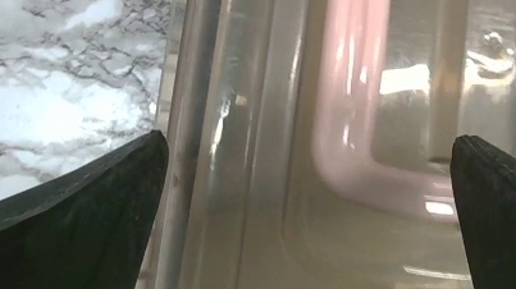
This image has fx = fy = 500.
<question>Does the pink handle at (x=356, y=28) lie closer than 2.5 centimeters to the tips of the claw? Write 1 for yes and 0 for no.</question>
<answer>0</answer>
